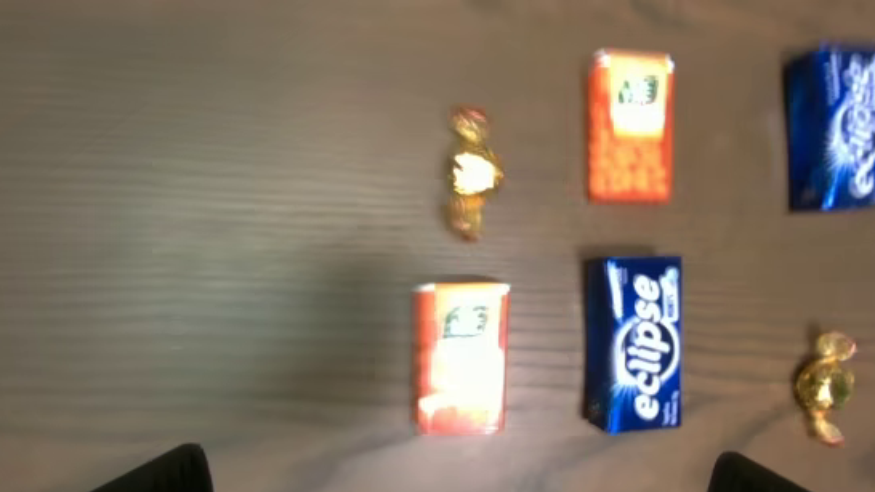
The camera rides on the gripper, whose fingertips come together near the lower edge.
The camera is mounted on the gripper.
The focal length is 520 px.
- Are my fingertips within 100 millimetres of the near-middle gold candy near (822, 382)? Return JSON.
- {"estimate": false}
